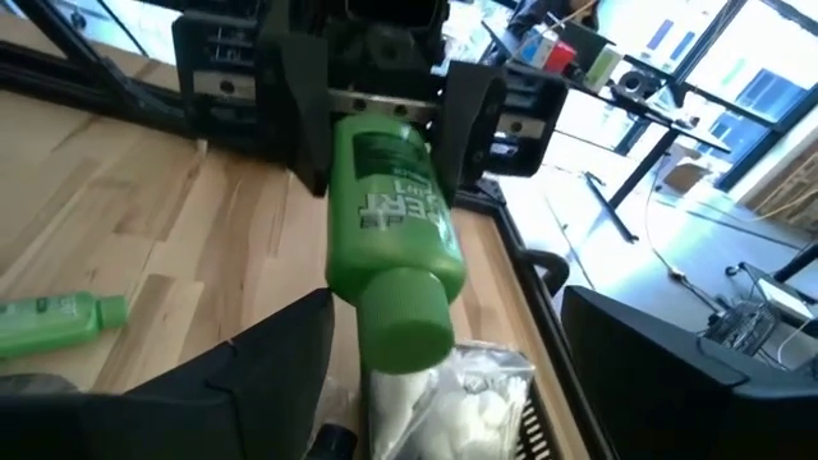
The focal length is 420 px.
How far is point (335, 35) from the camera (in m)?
0.19
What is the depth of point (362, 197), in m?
0.12
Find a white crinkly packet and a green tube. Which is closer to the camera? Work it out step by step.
White crinkly packet: at (455, 396), depth ≈ 30.5 cm
Green tube: at (53, 318), depth ≈ 27.3 cm
Depths: 27.3 < 30.5
Closer to the camera: green tube
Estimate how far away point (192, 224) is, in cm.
40.9
